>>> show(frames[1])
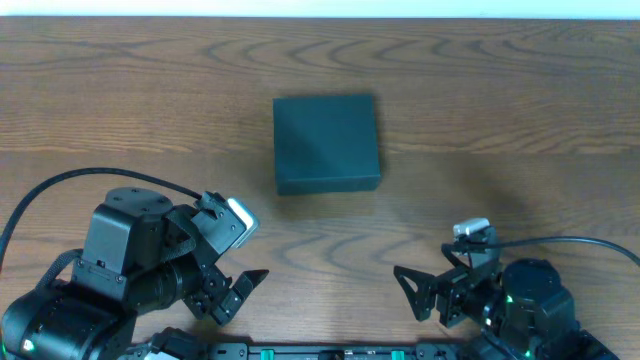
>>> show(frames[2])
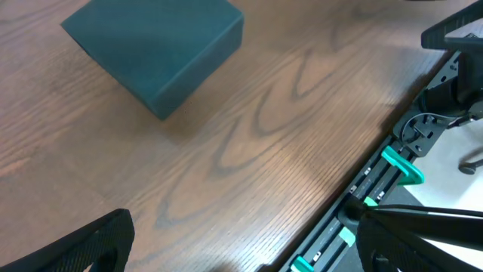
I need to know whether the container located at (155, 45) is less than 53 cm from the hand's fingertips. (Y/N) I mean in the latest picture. Y
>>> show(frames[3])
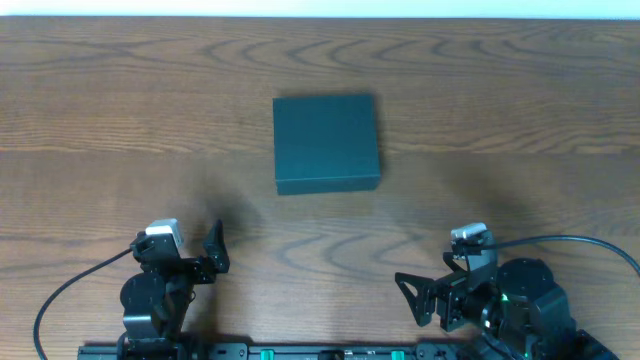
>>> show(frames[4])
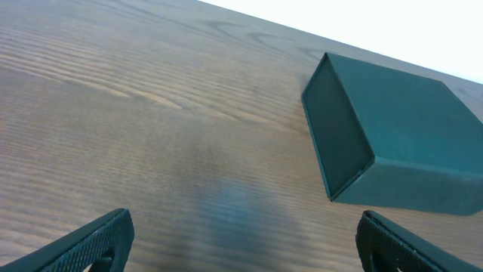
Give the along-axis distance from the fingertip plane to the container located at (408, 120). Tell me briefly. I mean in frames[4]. 18.2 cm.
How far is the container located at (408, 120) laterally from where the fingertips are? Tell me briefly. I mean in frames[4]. 18.6 cm to the right or so.
